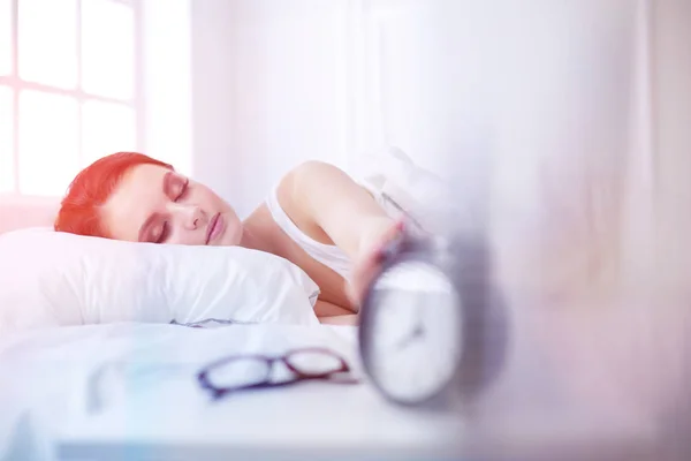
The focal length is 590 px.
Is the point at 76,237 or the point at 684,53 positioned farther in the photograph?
the point at 76,237

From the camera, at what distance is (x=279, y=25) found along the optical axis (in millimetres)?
679

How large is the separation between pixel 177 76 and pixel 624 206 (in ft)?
1.98

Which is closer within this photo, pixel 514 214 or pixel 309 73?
pixel 514 214

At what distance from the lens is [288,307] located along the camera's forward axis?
69 cm

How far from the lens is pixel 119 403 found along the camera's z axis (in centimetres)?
45

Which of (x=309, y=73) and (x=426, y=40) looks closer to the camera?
(x=426, y=40)

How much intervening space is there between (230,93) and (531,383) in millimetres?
536

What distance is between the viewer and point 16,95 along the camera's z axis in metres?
0.78

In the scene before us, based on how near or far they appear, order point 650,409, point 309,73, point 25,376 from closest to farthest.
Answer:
point 650,409, point 25,376, point 309,73

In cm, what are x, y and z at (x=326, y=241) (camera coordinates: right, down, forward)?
(-3, 2, 86)

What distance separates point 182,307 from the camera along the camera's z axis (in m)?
0.68

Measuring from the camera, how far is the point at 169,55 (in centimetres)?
79

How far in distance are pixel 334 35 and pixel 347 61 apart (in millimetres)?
37

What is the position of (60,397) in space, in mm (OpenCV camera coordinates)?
(-224, 131, 464)

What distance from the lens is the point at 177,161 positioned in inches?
32.9

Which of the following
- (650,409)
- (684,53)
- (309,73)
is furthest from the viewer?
(309,73)

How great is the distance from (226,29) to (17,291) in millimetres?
387

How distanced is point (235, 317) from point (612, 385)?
45cm

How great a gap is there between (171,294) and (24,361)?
19 centimetres

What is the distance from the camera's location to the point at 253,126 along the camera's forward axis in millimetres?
734

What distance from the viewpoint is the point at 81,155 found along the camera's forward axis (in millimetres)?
814

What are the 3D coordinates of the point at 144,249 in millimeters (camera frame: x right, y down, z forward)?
(-242, 23, 709)
